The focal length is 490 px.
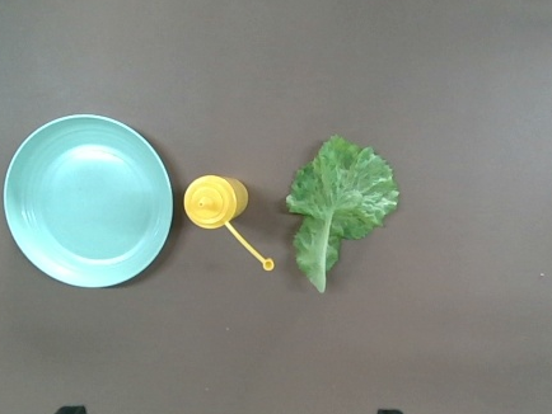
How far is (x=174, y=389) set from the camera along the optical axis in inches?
23.62

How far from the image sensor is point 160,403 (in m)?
0.602

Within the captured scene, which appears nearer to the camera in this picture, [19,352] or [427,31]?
[427,31]

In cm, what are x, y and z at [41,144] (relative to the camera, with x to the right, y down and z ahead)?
(-27.1, -7.2, 56.8)

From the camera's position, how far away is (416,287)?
584 millimetres

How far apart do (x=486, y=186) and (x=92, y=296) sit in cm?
48.9

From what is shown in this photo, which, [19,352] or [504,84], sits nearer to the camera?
[504,84]

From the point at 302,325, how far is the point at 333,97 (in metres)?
0.273

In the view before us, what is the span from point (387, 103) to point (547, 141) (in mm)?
188

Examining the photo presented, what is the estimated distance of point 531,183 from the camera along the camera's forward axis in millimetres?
572

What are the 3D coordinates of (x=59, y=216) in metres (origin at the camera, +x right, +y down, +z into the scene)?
(-0.260, 0.012, 0.585)

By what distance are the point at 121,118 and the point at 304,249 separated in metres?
0.263

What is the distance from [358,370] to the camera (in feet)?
1.941

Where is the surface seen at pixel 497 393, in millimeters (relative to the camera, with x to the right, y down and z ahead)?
(272, 228, 588)

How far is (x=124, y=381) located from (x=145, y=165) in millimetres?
272

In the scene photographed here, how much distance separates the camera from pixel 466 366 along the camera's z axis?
1.927 feet

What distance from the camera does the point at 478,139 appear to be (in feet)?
1.875

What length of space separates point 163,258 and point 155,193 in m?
0.079

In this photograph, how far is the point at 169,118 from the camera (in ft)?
1.905

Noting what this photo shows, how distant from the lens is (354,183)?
562 millimetres
